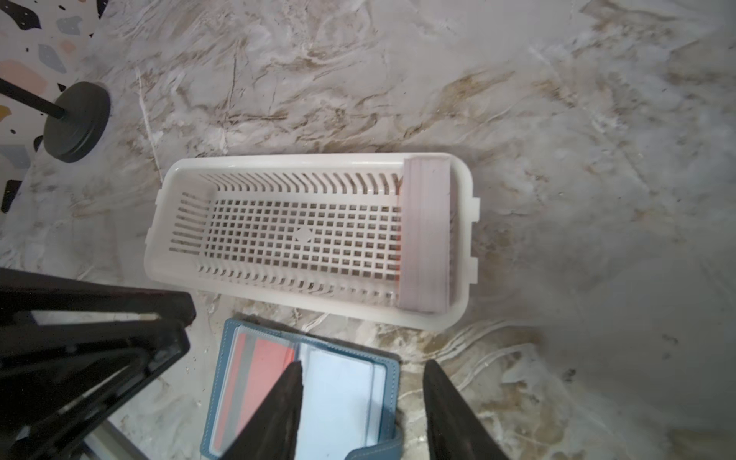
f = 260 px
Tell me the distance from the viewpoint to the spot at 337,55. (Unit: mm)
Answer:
266mm
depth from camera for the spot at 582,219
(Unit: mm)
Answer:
176mm
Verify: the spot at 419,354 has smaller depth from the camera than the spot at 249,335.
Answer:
Yes
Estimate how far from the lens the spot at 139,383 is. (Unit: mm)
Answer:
101mm
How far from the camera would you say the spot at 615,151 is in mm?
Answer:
178mm
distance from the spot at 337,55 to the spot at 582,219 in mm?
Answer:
255mm
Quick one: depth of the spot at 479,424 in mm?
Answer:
66mm
